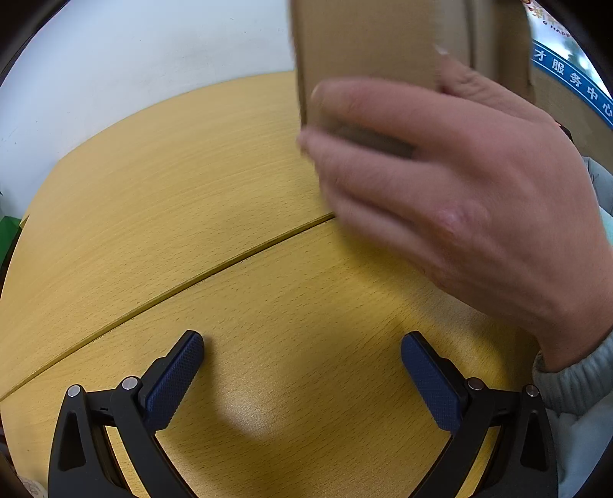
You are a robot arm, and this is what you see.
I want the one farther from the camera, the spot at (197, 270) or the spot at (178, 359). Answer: the spot at (197, 270)
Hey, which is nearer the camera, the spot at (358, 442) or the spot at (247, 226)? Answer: the spot at (358, 442)
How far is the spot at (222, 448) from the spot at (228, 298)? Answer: 83 millimetres
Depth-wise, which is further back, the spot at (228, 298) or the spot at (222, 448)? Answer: the spot at (228, 298)
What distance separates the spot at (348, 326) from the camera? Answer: 122 millimetres
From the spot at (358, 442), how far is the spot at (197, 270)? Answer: 133 millimetres
